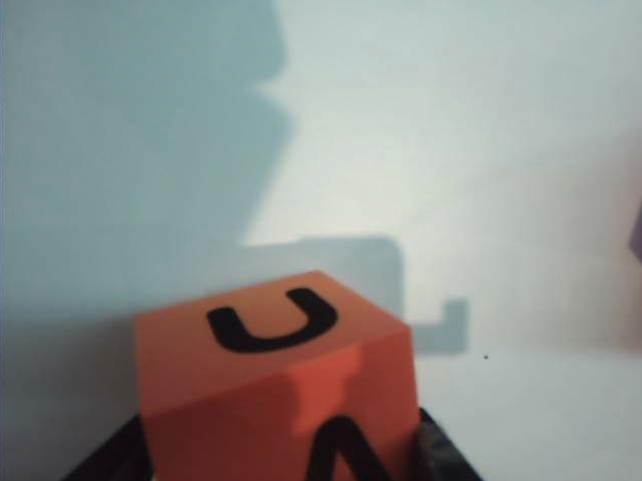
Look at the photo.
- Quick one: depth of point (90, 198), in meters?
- 0.128 meters
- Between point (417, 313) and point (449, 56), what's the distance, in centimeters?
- 7.5 centimeters
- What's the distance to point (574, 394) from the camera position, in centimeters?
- 15.2 centimeters
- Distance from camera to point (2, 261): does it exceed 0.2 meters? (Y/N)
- N
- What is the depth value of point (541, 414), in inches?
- 6.0 inches
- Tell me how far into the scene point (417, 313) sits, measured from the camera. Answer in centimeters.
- 14.2 centimeters
